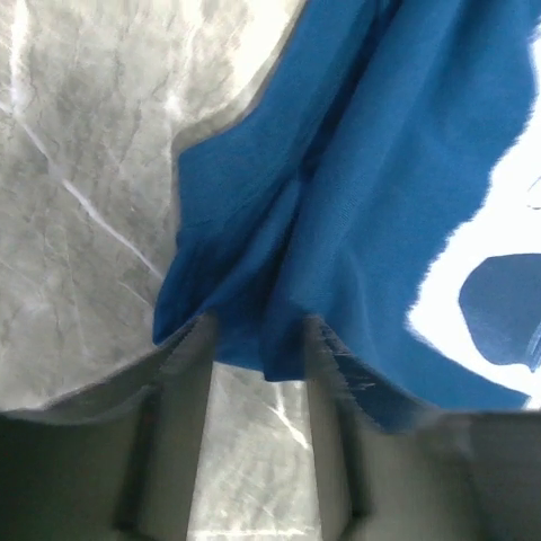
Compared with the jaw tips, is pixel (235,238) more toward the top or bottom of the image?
Pixel (235,238) is nearer the top of the image than the jaw tips.
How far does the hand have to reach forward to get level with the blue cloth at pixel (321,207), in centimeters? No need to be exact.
About 4 cm.
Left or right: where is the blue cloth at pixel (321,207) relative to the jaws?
I'd say right.
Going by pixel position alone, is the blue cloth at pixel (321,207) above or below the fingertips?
In the shot, the blue cloth at pixel (321,207) is above the fingertips.
